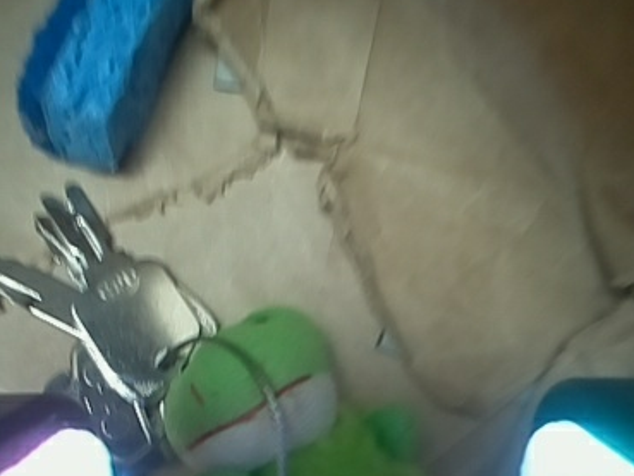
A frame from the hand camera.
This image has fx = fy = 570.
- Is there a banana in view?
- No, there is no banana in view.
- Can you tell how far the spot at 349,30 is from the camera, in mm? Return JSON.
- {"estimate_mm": 149}
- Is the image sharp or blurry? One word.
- Blurry
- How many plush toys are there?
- There is one plush toy.
